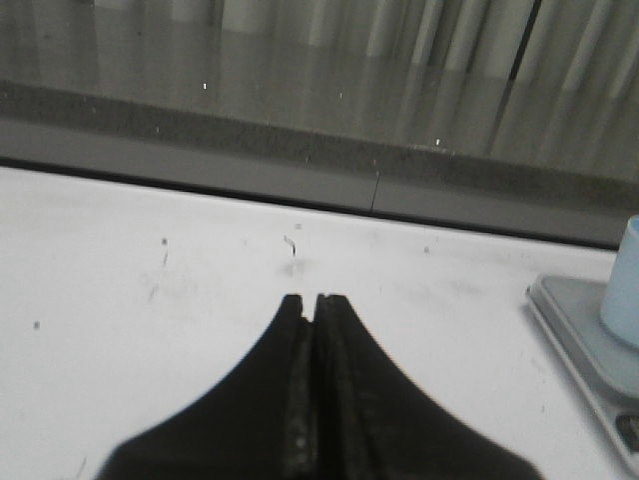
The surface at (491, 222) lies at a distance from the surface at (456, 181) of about 8.2cm.
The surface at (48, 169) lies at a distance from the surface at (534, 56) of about 104.3cm.
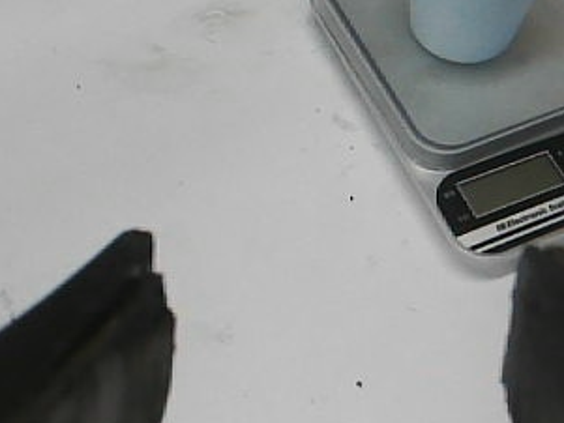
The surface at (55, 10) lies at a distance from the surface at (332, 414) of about 28.6cm.
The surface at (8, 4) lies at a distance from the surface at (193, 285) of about 21.7cm.
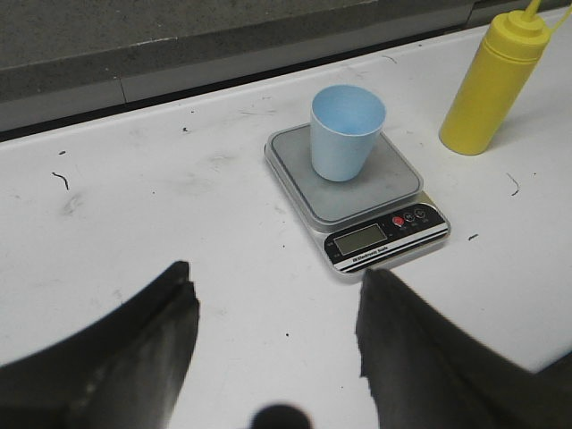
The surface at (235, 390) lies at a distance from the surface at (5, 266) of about 25.7cm.
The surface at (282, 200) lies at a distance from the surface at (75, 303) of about 23.6cm.
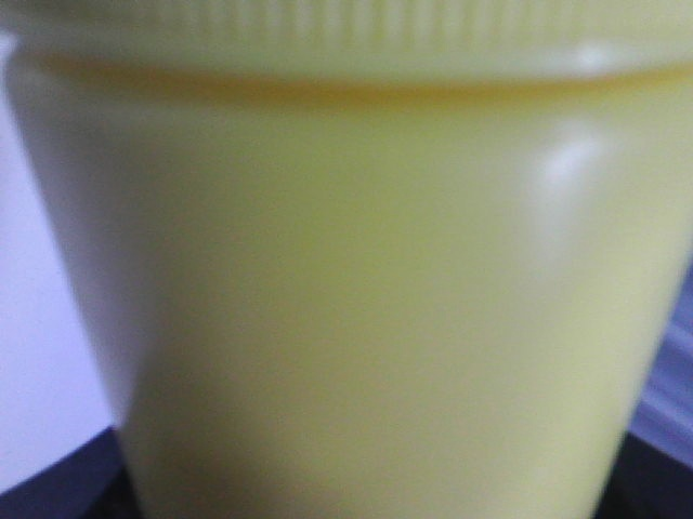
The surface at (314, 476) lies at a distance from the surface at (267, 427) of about 0.9cm.
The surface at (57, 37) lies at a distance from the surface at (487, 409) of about 12.2cm.
